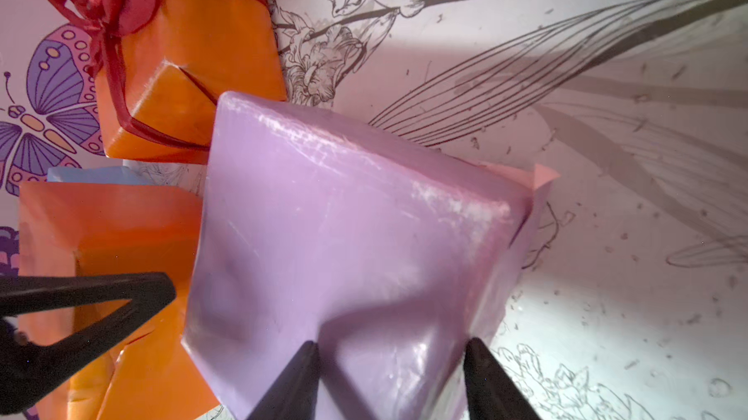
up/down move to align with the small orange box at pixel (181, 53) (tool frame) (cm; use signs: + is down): -8.5
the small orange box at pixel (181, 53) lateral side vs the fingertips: left
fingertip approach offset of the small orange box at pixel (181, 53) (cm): 11.4
